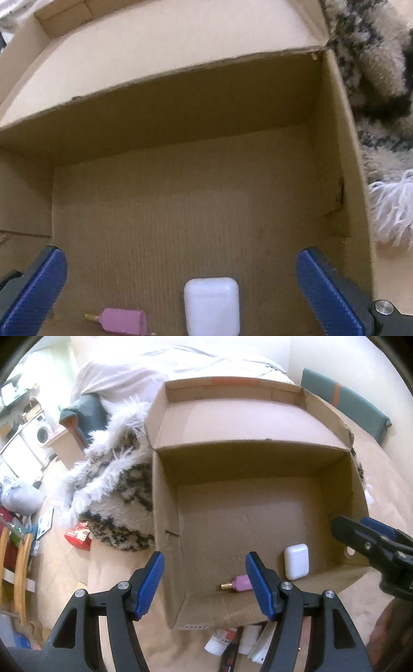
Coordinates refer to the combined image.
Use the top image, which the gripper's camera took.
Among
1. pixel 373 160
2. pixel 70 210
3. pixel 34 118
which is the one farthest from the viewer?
pixel 70 210

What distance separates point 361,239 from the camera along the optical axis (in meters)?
0.118

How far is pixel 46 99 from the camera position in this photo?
0.178m

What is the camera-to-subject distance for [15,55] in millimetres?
237

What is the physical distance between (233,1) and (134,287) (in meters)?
0.255

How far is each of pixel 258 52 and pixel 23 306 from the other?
0.156 m

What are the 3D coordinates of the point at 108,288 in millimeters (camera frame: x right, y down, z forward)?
(-91, 114, 232)

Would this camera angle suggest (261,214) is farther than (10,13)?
No

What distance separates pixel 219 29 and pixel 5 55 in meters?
0.233

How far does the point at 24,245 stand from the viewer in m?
0.224

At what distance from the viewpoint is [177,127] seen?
0.217 metres

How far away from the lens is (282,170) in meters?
0.223

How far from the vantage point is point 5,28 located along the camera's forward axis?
1.382ft

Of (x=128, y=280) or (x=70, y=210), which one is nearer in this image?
(x=128, y=280)

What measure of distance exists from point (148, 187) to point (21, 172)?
134 millimetres

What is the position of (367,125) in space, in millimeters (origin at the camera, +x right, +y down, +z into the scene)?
(152, -40, 227)

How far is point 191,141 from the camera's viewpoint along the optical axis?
0.811ft
